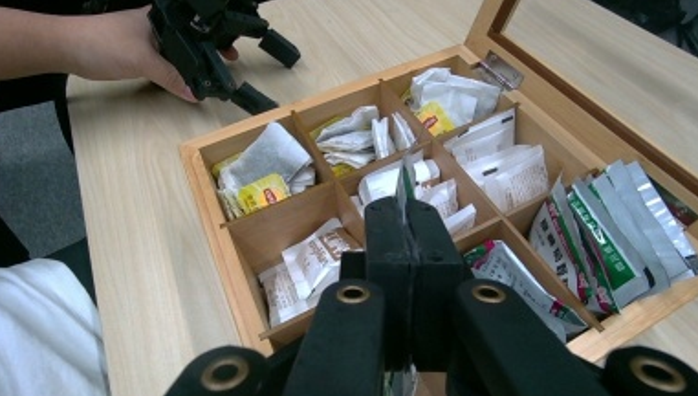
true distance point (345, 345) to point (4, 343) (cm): 32
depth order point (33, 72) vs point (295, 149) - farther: point (33, 72)
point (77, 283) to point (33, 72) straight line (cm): 20
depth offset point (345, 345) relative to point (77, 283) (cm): -28
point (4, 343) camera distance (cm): 27
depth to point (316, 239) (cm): 25
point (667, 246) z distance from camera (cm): 18
